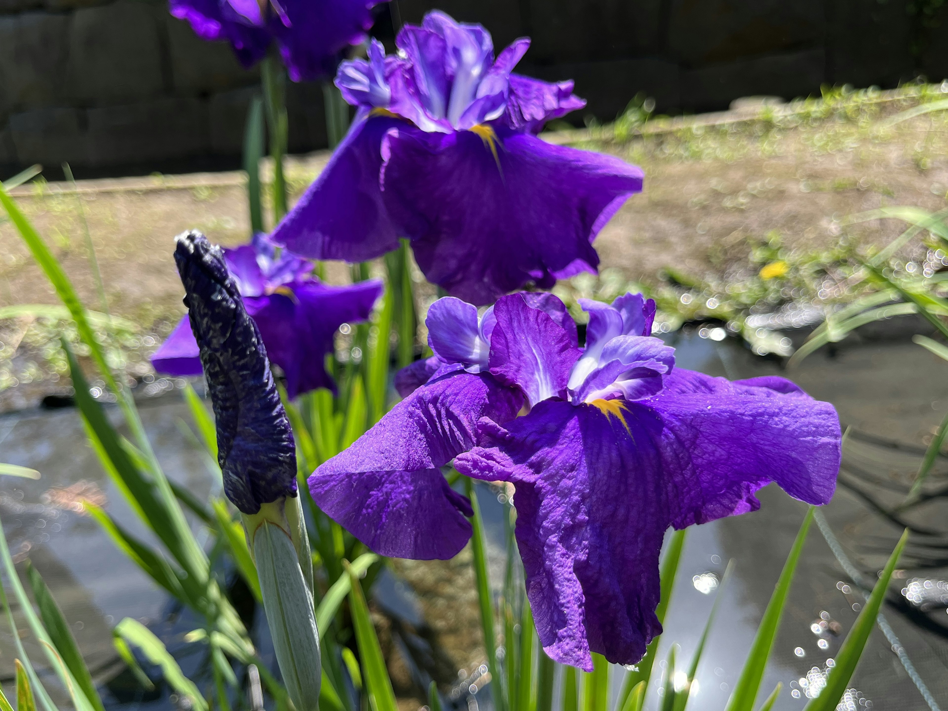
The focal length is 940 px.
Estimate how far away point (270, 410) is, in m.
0.219
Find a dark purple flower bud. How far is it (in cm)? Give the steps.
Pixel: (237, 381)
Edges: (193, 231), (271, 501)
Span in the image = √((271 − 193)² + (501 − 231)²) = 281 px
Actual span ≈ 6.4 cm
Distance = focal length × actual span ÷ span in the image = 940 × 6.4 ÷ 281 = 21.4 cm
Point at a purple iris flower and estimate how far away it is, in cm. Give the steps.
Pixel: (578, 457)
Edges: (309, 480), (836, 453)
Span in the image = √((836 − 309)² + (480 − 453)²) = 528 px
Actual span ≈ 13.1 cm
Distance = focal length × actual span ÷ span in the image = 940 × 13.1 ÷ 528 = 23.3 cm
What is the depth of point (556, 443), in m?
0.231
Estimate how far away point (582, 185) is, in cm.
30.4
